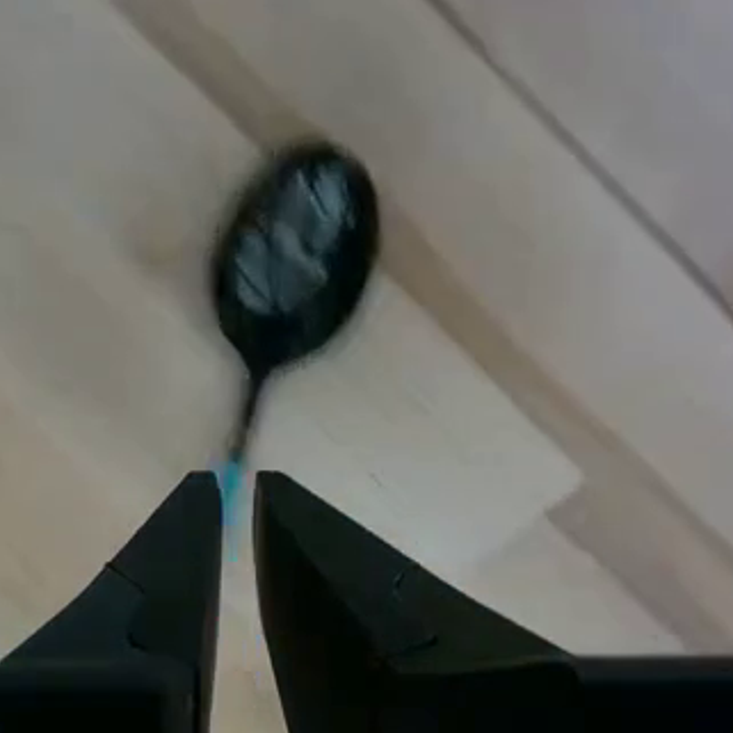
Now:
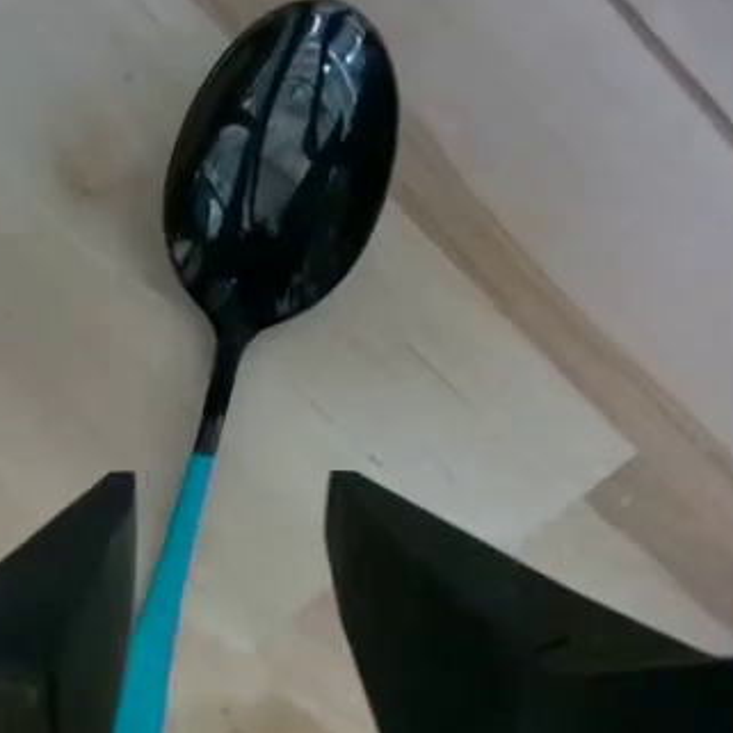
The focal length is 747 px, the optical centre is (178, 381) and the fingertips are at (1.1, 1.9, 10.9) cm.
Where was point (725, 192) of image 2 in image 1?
[652, 277]
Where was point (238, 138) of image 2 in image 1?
[255, 241]
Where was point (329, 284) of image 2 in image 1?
[324, 337]
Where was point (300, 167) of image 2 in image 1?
[300, 264]
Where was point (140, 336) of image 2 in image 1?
[189, 369]
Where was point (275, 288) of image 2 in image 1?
[286, 337]
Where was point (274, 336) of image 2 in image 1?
[289, 374]
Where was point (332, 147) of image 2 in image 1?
[321, 255]
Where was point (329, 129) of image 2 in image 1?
[320, 242]
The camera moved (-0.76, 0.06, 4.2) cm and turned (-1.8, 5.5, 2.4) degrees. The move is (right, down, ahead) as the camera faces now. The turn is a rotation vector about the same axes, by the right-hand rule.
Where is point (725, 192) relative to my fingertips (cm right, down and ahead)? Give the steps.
Match in image 1: (652, 277)
Lens distortion: small
Corrected for the turn = (652, 277) rotated by (1.8, -5.5, -2.4) degrees = (554, 242)
Shift in x = 554 - 725 = -171 px
Pixels from centre = 554 - 178 = 376 px
Depth = (focal length * move right - pixels from centre * move ahead) / shift = (747 * (-0.76) - 376 * 4.2) / (-171) = (-567.72 - 1579.2) / (-171) = -2146.92 / (-171) = 12.6 cm
Right of the camera: about 9.4 cm
Down from the camera: about -3.2 cm
From the fingertips = (right, down, depth) - fingertips = (9.4, -3.2, 12.6) - (1.1, 1.9, 10.9) = (8.3, -5.1, 1.7) cm
Would the fingertips close on that exact spot? no
